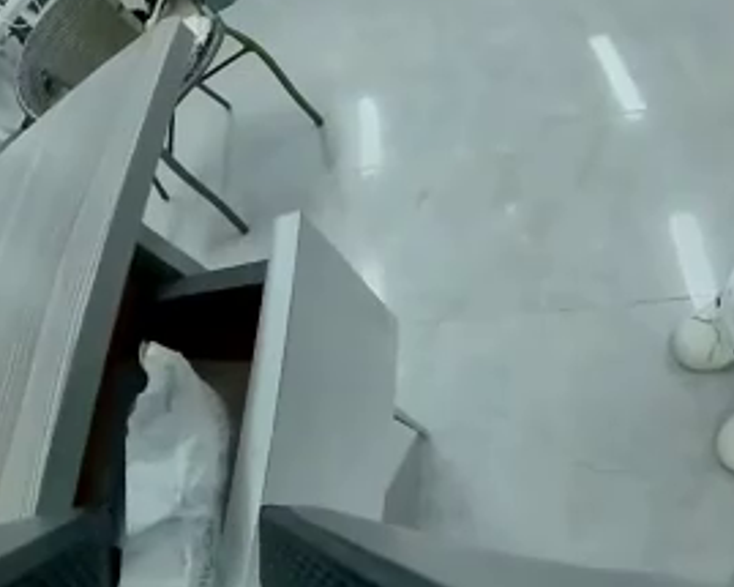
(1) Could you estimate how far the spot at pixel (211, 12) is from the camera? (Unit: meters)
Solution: 0.866
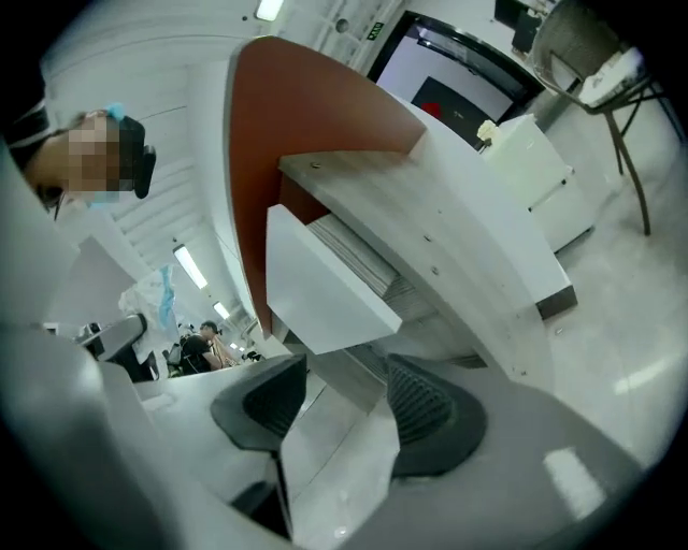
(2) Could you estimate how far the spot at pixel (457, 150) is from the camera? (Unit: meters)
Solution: 0.292
